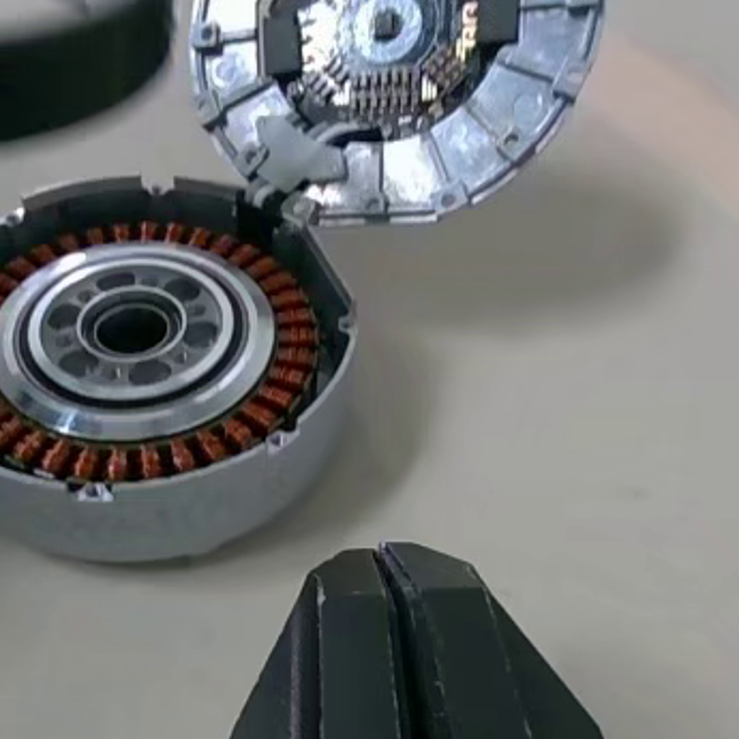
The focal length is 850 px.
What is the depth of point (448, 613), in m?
0.077
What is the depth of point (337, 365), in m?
0.183
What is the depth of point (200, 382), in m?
0.173
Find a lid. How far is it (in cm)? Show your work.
Pixel: (373, 97)
Edges: (195, 97), (575, 97)
Apparent span = 575 - 195 = 380 px
True span ~ 8.5 cm
Distance from the camera = focal length * true span / apparent span = 850 * 8.5 / 380 = 19.0 cm
